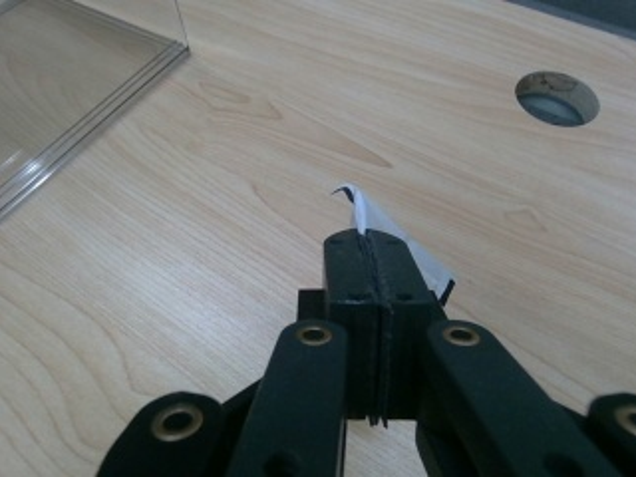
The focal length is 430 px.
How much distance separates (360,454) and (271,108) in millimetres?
192

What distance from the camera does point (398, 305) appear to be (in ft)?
0.26

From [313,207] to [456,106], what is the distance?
113 millimetres

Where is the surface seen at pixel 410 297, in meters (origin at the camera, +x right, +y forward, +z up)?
(0.017, 0.081, -0.011)

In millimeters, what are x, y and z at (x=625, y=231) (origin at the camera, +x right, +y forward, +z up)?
(153, 212, 3)

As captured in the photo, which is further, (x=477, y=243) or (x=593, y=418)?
(x=477, y=243)

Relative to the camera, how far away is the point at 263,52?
0.29m

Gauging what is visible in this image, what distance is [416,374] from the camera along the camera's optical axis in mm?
78

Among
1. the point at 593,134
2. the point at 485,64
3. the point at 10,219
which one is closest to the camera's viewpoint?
the point at 10,219

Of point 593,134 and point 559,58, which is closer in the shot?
point 593,134

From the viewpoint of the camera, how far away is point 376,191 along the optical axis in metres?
0.23

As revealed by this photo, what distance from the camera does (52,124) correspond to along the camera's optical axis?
25.4cm

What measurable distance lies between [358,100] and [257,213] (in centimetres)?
10.0

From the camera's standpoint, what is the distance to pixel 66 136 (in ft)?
0.81

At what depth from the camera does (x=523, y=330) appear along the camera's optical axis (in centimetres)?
18.7

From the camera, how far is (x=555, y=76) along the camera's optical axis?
0.28 meters

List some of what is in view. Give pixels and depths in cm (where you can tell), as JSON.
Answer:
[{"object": "thin white packet", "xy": [378, 219]}, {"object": "box", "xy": [52, 110], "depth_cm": 26.1}]

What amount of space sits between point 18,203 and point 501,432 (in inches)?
9.90
